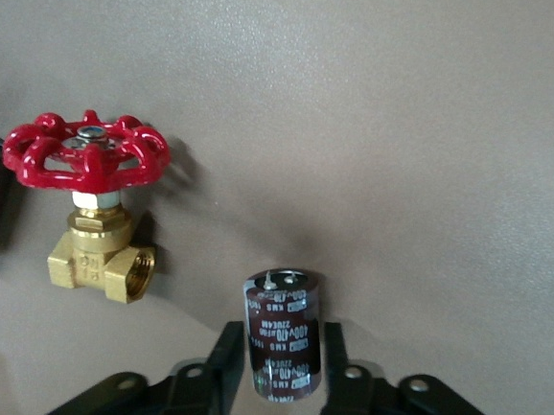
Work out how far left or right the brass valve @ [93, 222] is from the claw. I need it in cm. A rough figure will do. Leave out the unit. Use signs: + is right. -7
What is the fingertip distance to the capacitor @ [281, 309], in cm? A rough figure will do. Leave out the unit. 4
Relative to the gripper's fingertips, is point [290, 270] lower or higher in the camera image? higher
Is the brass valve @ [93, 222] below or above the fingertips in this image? above
